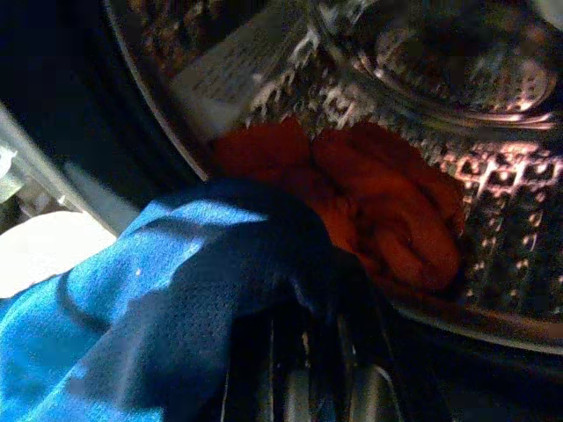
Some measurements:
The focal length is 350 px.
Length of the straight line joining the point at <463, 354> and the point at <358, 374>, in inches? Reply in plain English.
Roughly 7.2 inches in a straight line.

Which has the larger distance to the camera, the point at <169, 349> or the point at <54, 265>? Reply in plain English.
It would be the point at <54, 265>.

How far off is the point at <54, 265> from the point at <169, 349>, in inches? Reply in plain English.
About 7.9 inches.

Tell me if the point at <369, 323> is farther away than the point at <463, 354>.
Nope

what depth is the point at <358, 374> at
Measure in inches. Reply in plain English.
2.6 inches or so.

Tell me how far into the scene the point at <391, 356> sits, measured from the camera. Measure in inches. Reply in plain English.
2.7 inches or so.

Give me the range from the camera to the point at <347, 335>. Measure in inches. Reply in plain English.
Estimated at 2.9 inches.

